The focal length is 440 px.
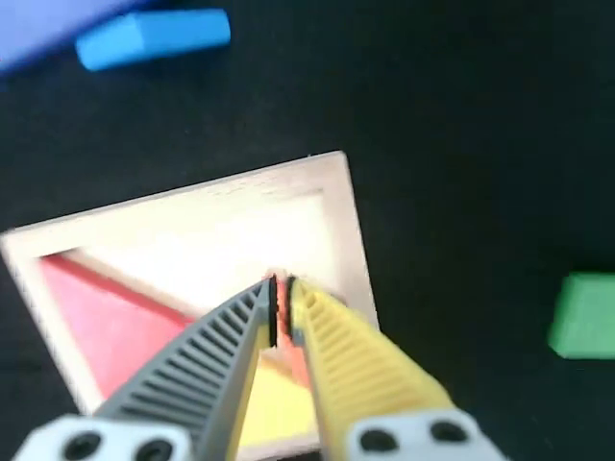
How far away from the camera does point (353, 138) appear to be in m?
0.148

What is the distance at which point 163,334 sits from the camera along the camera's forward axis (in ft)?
0.536

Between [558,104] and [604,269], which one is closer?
[558,104]

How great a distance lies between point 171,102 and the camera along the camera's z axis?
0.462 feet

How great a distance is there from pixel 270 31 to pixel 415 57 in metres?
0.047

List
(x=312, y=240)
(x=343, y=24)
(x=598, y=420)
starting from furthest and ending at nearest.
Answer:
1. (x=598, y=420)
2. (x=312, y=240)
3. (x=343, y=24)

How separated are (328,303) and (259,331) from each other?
0.020 metres

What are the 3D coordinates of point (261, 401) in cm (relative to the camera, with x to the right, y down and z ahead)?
(-1.4, 7.1, 17.7)

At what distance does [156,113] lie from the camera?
142 millimetres

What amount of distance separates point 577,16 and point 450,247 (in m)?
0.085

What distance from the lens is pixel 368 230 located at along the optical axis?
0.159 metres

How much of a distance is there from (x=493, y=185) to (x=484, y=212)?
0.033 feet

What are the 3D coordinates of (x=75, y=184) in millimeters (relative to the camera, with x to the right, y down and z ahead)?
(-75, -14, 148)

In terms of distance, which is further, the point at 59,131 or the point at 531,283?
the point at 531,283

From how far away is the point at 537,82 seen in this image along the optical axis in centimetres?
14.5

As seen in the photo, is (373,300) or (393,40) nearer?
(393,40)

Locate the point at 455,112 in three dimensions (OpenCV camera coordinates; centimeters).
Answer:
(5.3, -3.8, 14.7)

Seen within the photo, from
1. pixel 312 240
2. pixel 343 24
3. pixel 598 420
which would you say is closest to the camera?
pixel 343 24

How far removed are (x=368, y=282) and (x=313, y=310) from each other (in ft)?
0.172

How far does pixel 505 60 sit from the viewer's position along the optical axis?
5.60 inches

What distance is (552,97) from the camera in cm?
14.7

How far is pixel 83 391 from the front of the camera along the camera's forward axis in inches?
6.65

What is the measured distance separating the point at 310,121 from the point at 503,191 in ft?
0.241
